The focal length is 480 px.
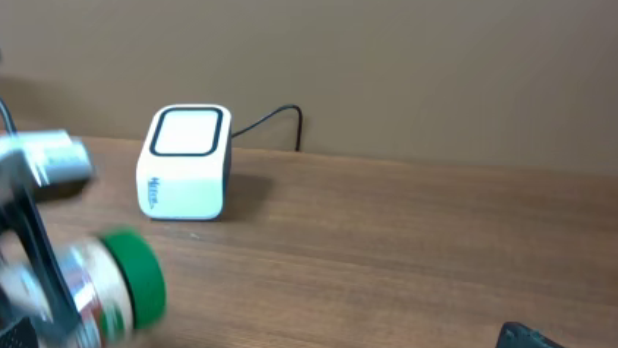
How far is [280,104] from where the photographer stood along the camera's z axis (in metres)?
0.630

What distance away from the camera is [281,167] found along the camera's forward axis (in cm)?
60.5

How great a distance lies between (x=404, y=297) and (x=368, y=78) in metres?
0.301

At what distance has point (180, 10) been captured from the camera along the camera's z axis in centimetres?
59.5

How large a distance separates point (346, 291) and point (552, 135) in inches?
14.06

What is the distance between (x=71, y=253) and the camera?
0.801 feet

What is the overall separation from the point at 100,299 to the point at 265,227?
9.94 inches

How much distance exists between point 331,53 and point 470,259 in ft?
0.968

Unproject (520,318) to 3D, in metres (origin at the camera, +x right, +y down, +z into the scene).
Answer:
(0.159, 0.109, 0.374)

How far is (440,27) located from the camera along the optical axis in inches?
21.93

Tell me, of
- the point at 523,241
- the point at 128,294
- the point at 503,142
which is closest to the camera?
the point at 128,294

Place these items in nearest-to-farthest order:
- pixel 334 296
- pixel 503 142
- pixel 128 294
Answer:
pixel 128 294 < pixel 334 296 < pixel 503 142

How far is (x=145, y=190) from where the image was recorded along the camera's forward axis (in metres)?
0.474

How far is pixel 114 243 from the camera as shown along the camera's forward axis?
0.257 m

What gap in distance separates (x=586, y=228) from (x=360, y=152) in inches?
10.52

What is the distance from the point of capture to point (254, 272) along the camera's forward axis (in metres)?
0.412

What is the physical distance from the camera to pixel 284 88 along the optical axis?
2.035 feet

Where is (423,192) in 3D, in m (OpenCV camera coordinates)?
(0.129, 0.021, 0.552)

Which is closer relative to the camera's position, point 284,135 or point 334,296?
point 334,296

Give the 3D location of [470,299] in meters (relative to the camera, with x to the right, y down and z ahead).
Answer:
(0.128, 0.100, 0.392)

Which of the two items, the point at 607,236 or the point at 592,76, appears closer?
the point at 607,236

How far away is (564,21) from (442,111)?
15.7 cm

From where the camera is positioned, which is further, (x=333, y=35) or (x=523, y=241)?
(x=333, y=35)
